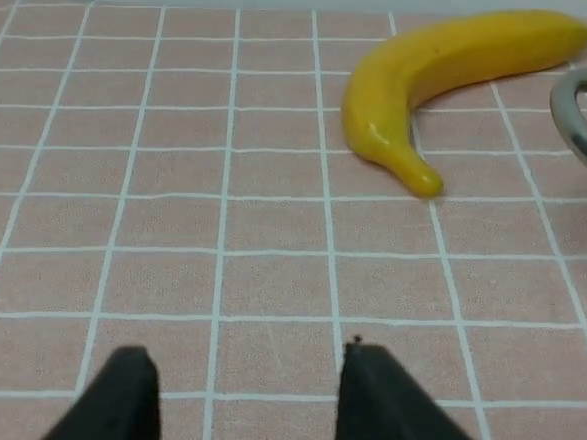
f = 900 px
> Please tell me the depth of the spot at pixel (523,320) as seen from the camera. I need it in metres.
~0.344 metres.
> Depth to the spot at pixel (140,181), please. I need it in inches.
~15.9 inches.
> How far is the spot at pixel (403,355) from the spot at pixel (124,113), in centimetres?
~20.0 centimetres.
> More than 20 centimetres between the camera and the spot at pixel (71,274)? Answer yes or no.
Yes.
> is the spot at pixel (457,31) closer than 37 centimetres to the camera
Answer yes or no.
No.
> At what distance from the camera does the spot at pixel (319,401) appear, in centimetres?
~31.0 centimetres.
